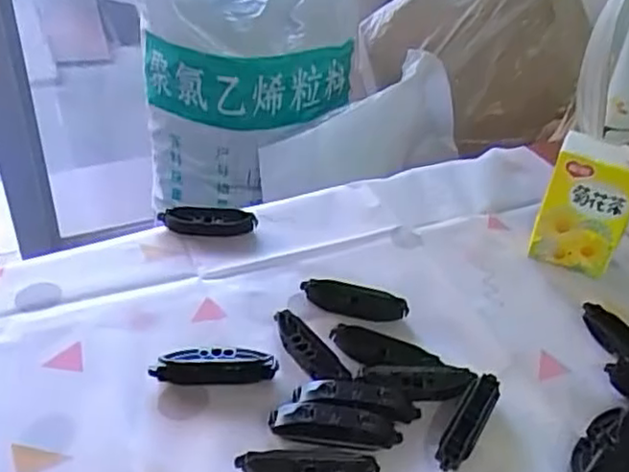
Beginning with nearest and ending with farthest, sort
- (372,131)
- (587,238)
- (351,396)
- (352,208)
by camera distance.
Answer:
1. (351,396)
2. (587,238)
3. (352,208)
4. (372,131)

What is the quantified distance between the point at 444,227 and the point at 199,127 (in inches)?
20.91

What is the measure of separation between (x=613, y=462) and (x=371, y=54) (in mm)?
890

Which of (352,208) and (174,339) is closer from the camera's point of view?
(174,339)

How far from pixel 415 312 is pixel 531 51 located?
26.18 inches

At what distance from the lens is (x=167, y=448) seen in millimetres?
409

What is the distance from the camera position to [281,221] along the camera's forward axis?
586mm

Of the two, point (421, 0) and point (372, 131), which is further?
point (421, 0)

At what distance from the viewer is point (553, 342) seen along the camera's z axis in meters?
0.49

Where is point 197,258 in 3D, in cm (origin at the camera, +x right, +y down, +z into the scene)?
(-9.5, 1.8, 54.7)

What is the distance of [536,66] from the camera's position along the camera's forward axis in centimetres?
103.5

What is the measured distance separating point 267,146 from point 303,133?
70 millimetres

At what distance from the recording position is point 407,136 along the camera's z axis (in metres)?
0.97

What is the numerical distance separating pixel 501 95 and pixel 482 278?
61.1cm

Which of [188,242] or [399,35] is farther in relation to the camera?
[399,35]

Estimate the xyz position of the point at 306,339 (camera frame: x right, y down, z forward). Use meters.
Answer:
(-0.006, 0.071, 0.465)

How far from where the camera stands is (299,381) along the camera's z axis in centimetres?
44.6

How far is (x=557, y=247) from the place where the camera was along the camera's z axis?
55.8 centimetres

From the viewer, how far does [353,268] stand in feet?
1.78

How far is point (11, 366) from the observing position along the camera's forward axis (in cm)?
44.9

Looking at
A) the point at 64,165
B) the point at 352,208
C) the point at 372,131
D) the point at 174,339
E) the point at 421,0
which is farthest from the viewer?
the point at 64,165

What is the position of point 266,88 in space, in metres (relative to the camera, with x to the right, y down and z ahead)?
(-0.070, -0.215, 0.984)

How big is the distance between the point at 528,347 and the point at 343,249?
0.17 meters
